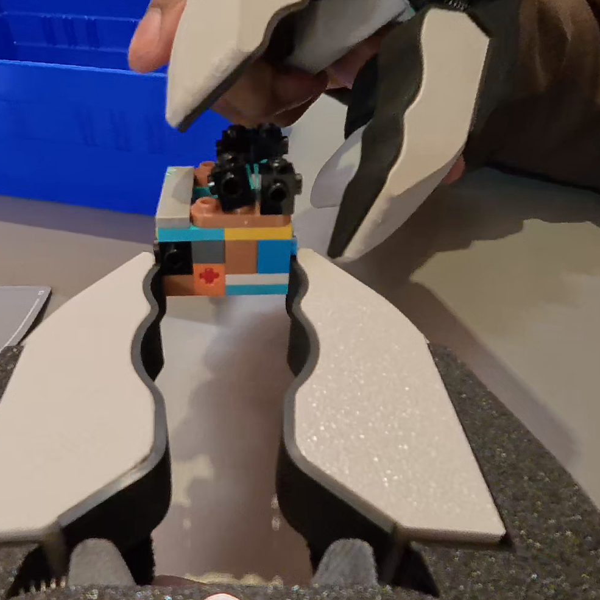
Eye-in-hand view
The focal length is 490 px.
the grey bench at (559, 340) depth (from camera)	282 mm
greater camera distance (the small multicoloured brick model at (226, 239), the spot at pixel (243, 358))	the spot at pixel (243, 358)
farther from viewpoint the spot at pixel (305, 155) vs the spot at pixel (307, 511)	the spot at pixel (305, 155)
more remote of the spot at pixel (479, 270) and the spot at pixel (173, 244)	the spot at pixel (479, 270)
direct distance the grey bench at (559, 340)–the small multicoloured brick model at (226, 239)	227 mm
